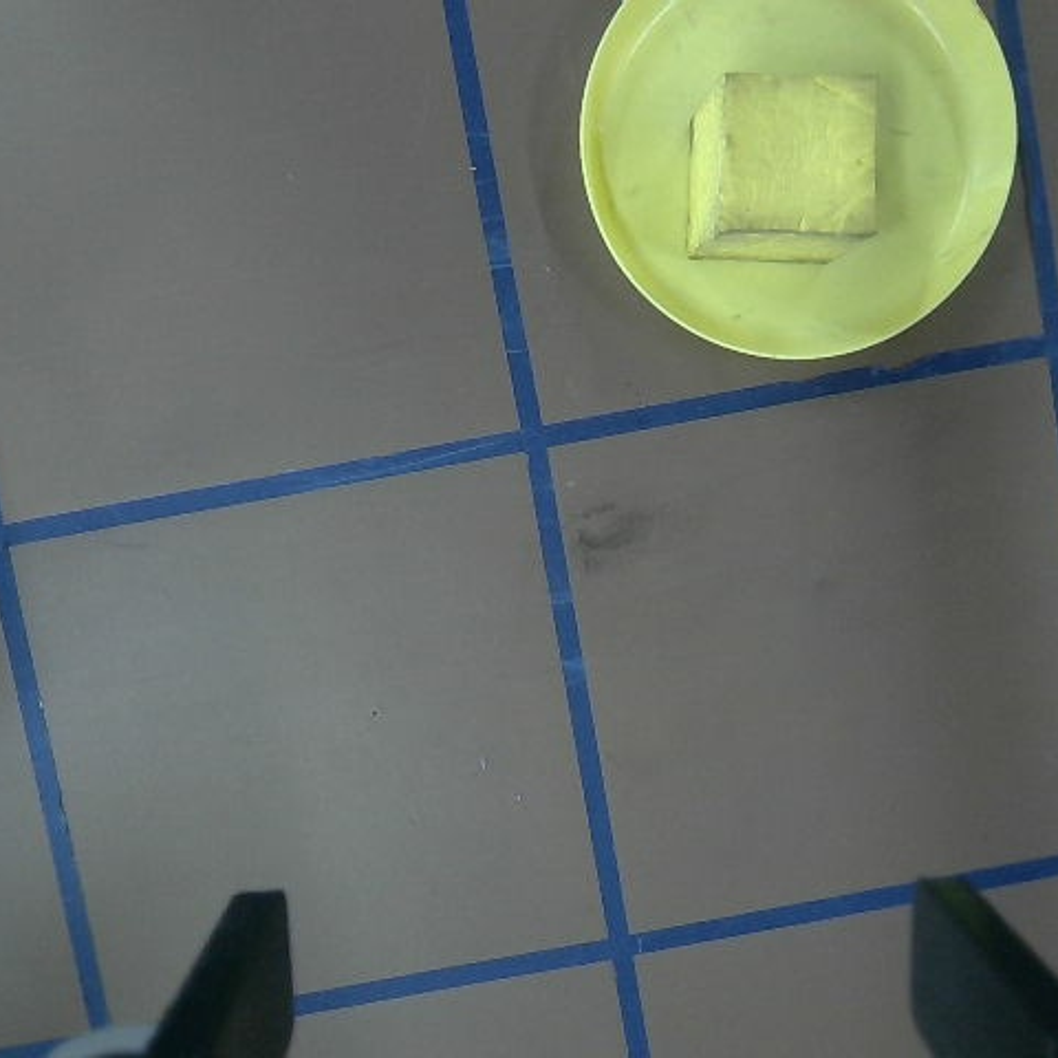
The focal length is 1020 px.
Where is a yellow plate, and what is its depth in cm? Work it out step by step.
Pixel: (935, 60)
Edges: (585, 179), (1010, 179)
Size in the image = 1010 - 585 = 425 px
Actual size ≈ 18.3 cm
Depth = focal length × actual size / size in the image = 1020 × 18.3 / 425 = 43.9 cm
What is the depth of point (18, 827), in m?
0.466
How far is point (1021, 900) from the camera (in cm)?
48.0
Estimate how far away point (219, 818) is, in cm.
46.8
